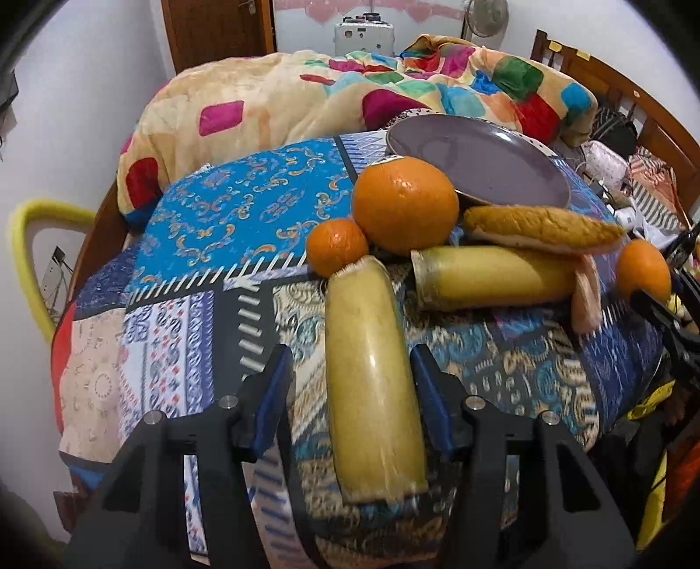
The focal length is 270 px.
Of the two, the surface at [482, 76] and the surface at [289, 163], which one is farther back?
The surface at [482, 76]
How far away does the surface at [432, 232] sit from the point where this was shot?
14.4 centimeters
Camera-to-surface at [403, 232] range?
14.4 centimeters
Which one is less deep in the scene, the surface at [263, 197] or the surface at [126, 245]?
The surface at [263, 197]
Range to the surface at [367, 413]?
8.7 centimeters
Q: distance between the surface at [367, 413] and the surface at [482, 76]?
89.0 centimeters
